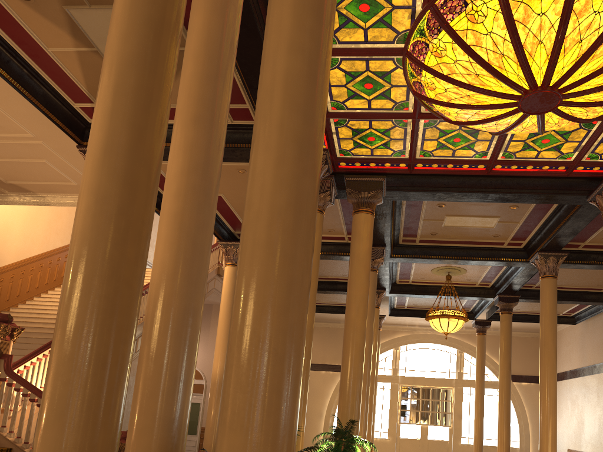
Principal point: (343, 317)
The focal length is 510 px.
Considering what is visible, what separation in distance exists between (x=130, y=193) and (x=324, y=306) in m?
17.4

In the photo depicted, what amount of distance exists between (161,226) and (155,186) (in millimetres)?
733

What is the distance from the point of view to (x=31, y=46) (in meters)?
6.07

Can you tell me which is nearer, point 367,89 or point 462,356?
point 367,89

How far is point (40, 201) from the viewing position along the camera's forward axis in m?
11.0

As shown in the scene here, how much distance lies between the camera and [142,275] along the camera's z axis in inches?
97.8

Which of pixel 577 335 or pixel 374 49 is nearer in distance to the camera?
pixel 374 49

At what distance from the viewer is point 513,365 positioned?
2349 cm

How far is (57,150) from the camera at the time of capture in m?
8.88

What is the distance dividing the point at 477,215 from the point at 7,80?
7929 mm

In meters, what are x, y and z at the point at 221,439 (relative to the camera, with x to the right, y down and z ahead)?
(-0.50, 0.52, 2.16)

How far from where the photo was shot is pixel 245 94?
22.0 feet

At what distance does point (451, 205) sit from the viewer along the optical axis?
9836mm

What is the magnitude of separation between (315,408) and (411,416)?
14.5 ft

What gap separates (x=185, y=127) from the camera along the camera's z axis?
3.34 metres

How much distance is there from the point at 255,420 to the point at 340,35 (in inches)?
193

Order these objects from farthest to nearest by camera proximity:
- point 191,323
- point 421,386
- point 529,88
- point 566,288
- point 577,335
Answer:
1. point 421,386
2. point 577,335
3. point 566,288
4. point 529,88
5. point 191,323

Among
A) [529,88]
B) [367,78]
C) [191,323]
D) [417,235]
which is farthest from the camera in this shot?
[417,235]

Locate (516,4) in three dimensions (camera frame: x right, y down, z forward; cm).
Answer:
(152, -280, 459)

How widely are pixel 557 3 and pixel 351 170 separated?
4407 mm

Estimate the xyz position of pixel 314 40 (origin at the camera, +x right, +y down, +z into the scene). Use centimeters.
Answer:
(-15, -134, 247)

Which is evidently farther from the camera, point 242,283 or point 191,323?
point 191,323

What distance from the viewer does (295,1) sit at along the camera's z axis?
247 cm
